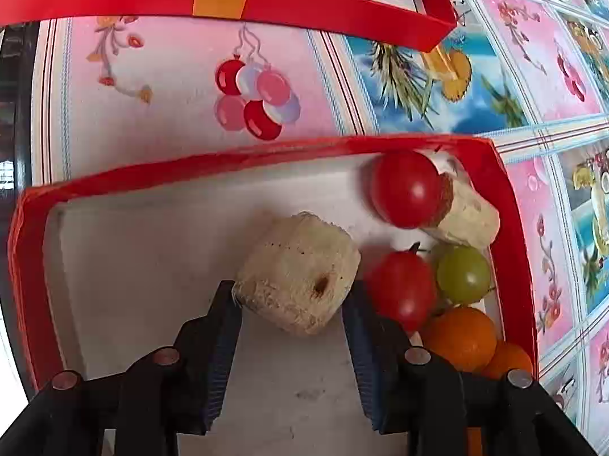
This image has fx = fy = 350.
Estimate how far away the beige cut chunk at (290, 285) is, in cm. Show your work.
True size ~ 3.4 cm
Edges: (269, 321), (328, 222)
Size in the image = sqrt((328 - 269)**2 + (321 - 222)**2) = 115 px
Distance = focal length * true size / size in the image = 350 * 3.4 / 115 = 10.3 cm
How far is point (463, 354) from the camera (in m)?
0.12
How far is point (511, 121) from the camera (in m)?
0.19
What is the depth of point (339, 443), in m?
0.12
